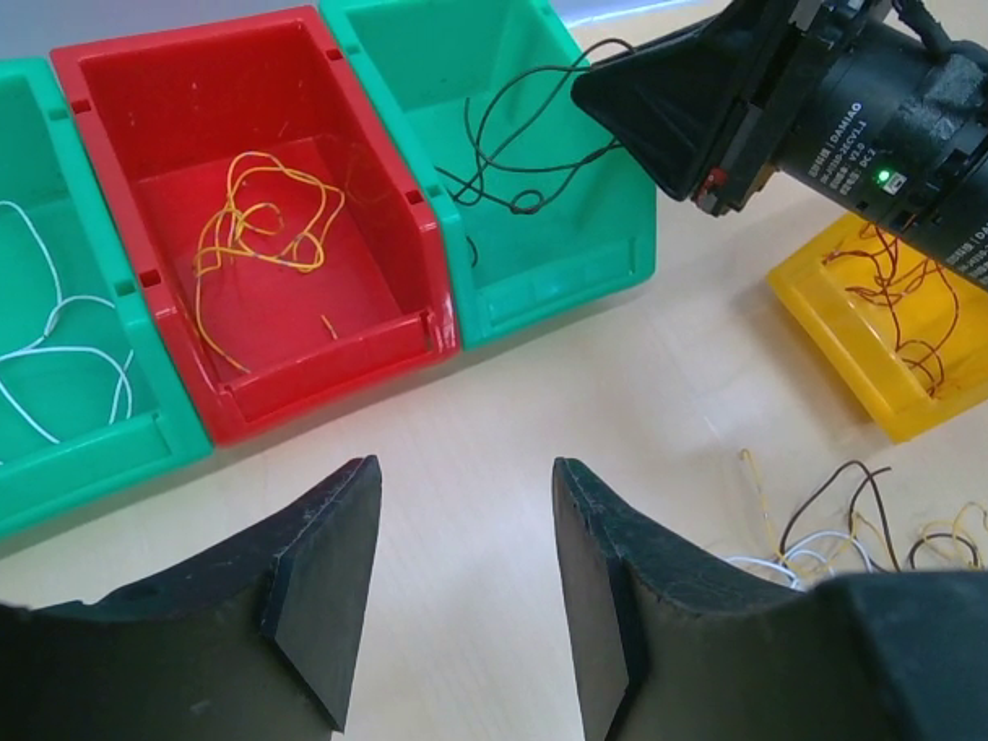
Q: Does the red bin at (x=194, y=99) lie on the left-hand or right-hand side of the gripper?
A: left
Q: How far is the fingertip position from the yellow bin at (x=827, y=350)?
A: 29.0cm
Q: How far should I advance the hand so its fingertips are level with the red bin at (x=194, y=99)?
A: 22.9cm
